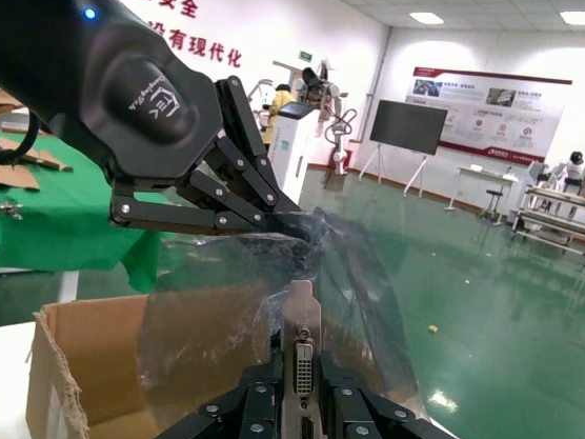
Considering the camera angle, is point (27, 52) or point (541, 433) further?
point (541, 433)

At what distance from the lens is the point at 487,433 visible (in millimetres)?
1821

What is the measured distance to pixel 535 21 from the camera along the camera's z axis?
625.3cm

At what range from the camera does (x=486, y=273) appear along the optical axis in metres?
4.098

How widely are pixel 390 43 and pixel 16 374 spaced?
7.987m

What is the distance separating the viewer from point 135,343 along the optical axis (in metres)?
0.466

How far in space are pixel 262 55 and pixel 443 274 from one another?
501.8 centimetres

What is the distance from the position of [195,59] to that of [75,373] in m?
6.668

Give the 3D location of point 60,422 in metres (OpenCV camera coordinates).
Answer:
(-0.179, 0.157, 0.314)

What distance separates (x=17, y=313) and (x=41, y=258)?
86.1 cm

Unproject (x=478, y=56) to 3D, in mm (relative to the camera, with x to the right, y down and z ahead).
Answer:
(3023, -2658, 6710)

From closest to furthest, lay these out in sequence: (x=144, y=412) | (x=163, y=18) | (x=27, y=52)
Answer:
(x=27, y=52) < (x=144, y=412) < (x=163, y=18)

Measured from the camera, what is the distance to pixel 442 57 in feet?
22.949

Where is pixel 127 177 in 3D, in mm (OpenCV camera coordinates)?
(-82, -21, 203)

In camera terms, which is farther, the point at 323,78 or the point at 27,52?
the point at 323,78

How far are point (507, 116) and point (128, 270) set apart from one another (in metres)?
6.495

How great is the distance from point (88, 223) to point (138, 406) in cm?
85.8

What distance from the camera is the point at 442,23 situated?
7013mm

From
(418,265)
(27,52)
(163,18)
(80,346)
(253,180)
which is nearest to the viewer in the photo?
(27,52)

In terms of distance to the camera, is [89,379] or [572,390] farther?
[572,390]

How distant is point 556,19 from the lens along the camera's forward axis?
6.050m

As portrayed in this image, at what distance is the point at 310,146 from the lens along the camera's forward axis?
329.2 cm

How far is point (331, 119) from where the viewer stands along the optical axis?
11.017ft
